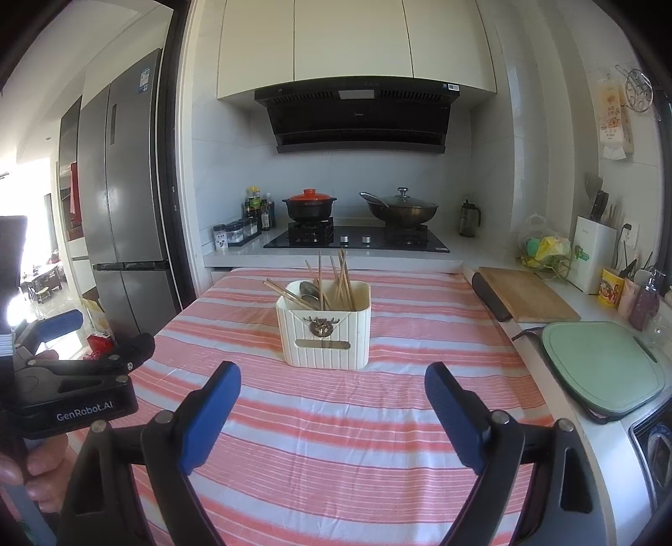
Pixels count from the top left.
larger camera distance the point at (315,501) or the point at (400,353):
The point at (400,353).
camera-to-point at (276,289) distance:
47.7 centimetres.
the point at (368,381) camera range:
43.0 centimetres.
